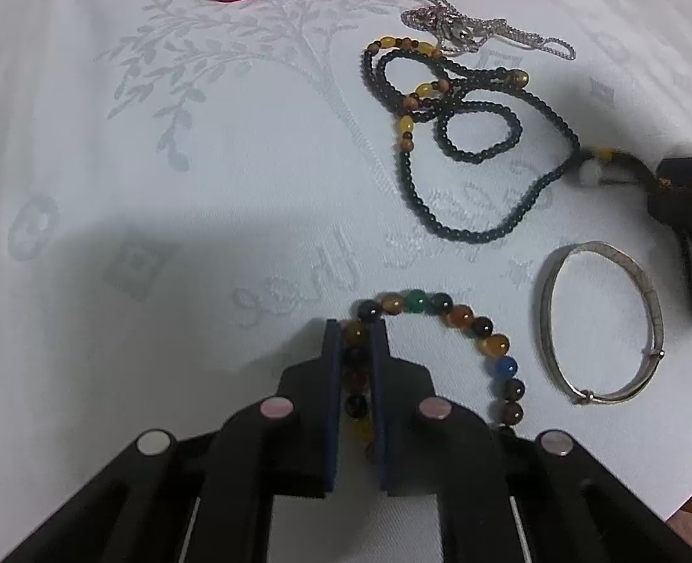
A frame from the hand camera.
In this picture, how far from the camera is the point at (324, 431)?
Approximately 0.078 m.
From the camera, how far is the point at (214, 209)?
Approximately 0.138 m.
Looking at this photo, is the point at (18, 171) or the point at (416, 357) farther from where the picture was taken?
The point at (18, 171).
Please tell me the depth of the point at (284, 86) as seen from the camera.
Approximately 0.156 m.
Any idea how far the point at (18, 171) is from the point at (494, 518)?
Approximately 0.229 m.
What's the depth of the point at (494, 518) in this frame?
Approximately 0.052 m.
